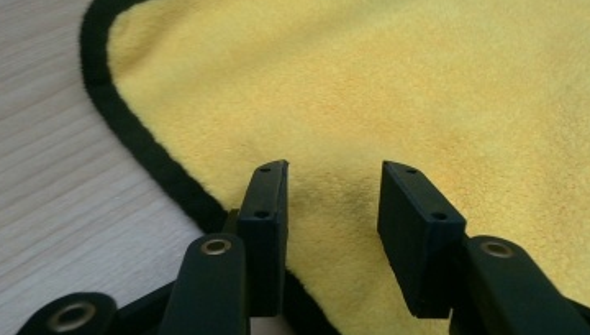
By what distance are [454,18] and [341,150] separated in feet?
0.322

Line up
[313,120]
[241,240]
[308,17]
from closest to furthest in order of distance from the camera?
[241,240] < [313,120] < [308,17]

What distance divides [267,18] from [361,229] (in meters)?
0.107

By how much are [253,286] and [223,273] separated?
1.6cm

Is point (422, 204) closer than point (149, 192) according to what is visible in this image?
Yes

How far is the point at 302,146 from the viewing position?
129 mm

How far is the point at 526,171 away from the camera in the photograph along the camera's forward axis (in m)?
0.127

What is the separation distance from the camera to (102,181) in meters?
0.119

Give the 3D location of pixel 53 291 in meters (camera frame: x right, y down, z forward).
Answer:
(-0.069, 0.035, 0.101)

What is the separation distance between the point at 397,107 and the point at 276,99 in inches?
1.89

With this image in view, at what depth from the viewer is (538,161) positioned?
129 millimetres

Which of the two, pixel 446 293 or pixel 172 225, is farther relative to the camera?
pixel 172 225

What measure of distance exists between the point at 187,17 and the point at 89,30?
0.134 ft

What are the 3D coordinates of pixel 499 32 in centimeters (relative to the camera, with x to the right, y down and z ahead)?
(9.7, -6.4, 16.7)

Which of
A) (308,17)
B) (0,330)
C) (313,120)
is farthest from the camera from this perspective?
(308,17)

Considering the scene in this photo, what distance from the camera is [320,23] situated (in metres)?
0.164

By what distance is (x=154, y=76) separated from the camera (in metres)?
0.144

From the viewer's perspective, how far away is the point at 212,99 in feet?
0.455

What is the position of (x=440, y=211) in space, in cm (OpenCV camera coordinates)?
(3.0, 0.9, 7.3)

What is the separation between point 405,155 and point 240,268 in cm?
8.5

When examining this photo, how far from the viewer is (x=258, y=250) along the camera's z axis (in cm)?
7.4

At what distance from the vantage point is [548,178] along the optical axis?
12.6cm

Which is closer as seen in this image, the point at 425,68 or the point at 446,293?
the point at 446,293
